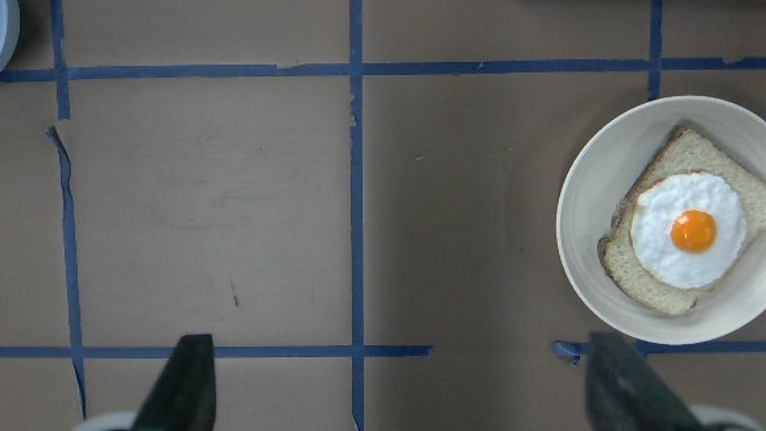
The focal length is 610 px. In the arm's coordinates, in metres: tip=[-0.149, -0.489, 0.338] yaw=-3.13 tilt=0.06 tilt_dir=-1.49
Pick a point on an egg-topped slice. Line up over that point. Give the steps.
Egg-topped slice: pixel (688, 226)
Spot straight below the gripper: (368, 176)
Gap right in the picture ~ 0.246 m
Gap up in the picture ~ -0.039 m
Picture right, in the arm's axes = (cos(yaw), sin(yaw)) = (cos(-3.13), sin(-3.13)) = (-1.000, -0.012)
Picture up, in the arm's axes = (-sin(yaw), cos(yaw)) = (0.012, -1.000)
Move = gap right * picture right + gap up * picture up = 0.246 * (-1.000, -0.012) + (-0.039) * (0.012, -1.000) = (-0.246, 0.036) m
New position = tip + move = (-0.149, -0.489) + (-0.246, 0.036) = (-0.395, -0.453) m
Distance to move = sqrt((-0.246)**2 + 0.036**2) = 0.249 m
Lined up already (within 0.02 m)? 0.249 >= 0.02, so no
